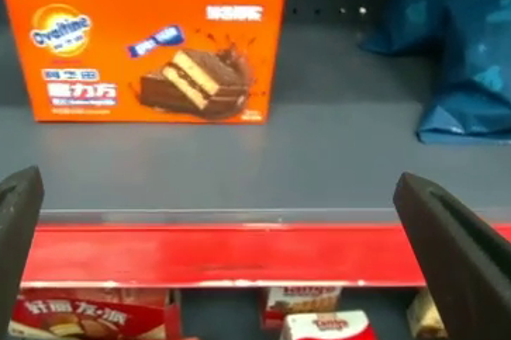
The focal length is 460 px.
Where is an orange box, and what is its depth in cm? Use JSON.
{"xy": [165, 63], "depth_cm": 34.9}
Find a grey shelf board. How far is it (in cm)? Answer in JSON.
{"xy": [311, 167], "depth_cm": 33.5}
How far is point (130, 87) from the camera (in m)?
0.36
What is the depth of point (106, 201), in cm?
30.8
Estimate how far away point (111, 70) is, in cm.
35.0
